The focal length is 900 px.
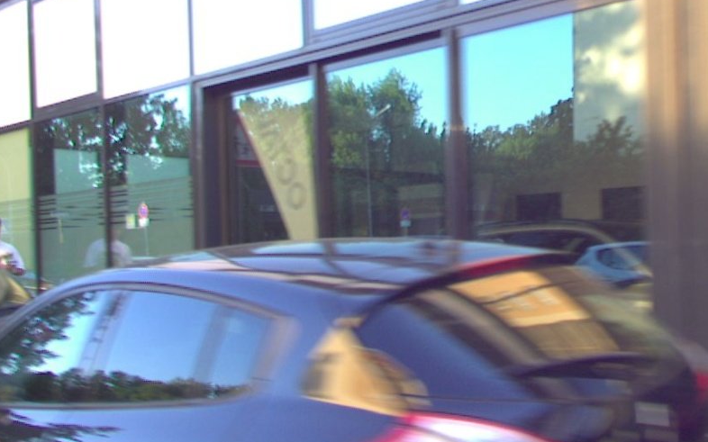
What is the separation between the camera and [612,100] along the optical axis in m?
27.9

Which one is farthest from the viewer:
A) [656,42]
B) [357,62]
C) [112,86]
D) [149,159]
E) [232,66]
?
[149,159]

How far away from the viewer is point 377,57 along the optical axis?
7.13 metres

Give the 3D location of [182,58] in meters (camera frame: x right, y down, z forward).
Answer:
(-1.64, -1.54, 9.08)

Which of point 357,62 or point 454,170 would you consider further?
point 357,62

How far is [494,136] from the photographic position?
49.3 ft

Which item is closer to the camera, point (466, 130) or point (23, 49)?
point (466, 130)

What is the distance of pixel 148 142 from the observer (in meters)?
50.4

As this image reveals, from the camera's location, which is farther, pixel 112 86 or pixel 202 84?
pixel 112 86

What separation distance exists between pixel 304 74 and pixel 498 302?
5.84 meters

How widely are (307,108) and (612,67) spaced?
71.0ft

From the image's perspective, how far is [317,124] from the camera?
25.8 feet

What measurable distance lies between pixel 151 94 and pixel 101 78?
38.6 inches

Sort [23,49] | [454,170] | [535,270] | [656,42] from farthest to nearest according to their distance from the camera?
[23,49] → [454,170] → [656,42] → [535,270]

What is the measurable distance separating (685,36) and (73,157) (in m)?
44.6

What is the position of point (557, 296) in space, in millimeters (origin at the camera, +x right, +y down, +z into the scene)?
(586, 210, 2530)

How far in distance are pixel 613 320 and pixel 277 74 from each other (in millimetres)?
6173

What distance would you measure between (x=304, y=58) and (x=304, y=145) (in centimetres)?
87

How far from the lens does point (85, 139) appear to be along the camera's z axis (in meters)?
46.9

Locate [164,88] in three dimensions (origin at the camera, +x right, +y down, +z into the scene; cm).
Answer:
(-187, -128, 937)

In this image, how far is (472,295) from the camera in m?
2.40

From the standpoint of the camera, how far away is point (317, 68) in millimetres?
7968

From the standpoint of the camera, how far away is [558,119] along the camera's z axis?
6666 cm
